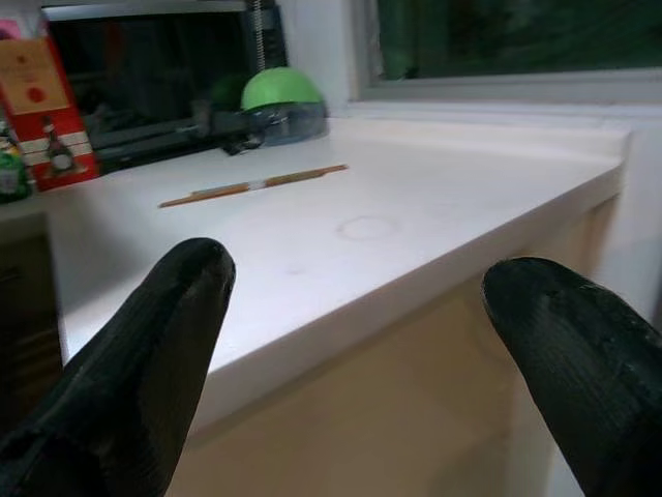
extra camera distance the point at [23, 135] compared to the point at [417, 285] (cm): 40.0
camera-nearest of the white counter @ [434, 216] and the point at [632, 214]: white counter @ [434, 216]
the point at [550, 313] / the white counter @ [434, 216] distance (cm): 30.4
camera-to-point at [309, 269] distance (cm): 30.7
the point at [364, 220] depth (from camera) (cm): 38.3
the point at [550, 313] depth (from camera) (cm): 7.5
